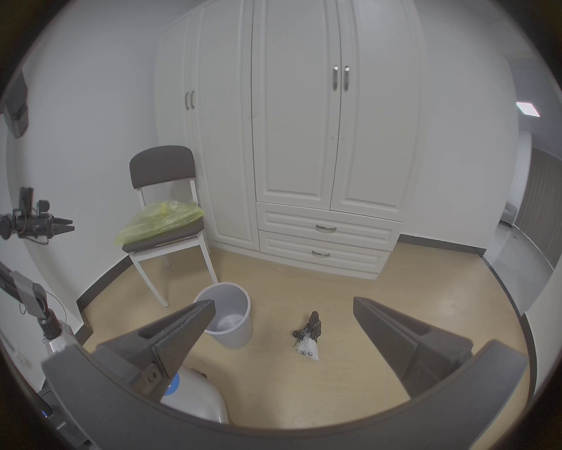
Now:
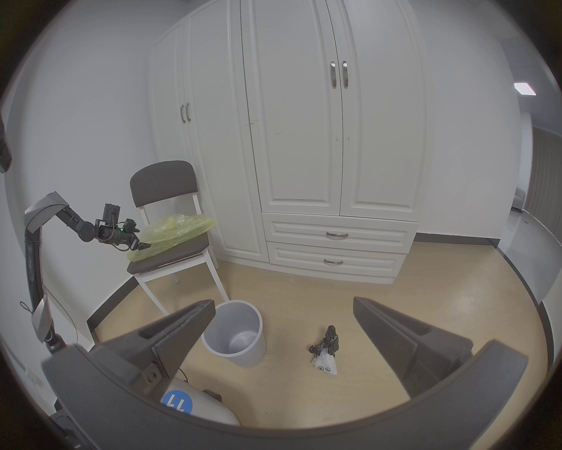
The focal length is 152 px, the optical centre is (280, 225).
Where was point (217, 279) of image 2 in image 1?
[208, 262]
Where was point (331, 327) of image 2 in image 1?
[315, 313]
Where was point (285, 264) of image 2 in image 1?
[275, 253]
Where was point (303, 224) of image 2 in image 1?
[295, 216]
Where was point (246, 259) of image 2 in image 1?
[237, 246]
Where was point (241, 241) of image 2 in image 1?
[234, 229]
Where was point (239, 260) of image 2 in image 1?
[230, 248]
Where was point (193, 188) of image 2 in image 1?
[191, 174]
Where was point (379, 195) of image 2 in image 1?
[368, 193]
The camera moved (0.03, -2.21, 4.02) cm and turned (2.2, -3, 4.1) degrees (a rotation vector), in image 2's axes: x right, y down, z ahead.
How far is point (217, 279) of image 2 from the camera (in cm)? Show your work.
Match in image 1: (208, 262)
Lens distortion: too large to triangulate
Depth by eye ≈ 68.5 cm
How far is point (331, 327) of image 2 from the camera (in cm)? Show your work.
Match in image 1: (315, 313)
Lens distortion: too large to triangulate
Depth by eye ≈ 49.1 cm
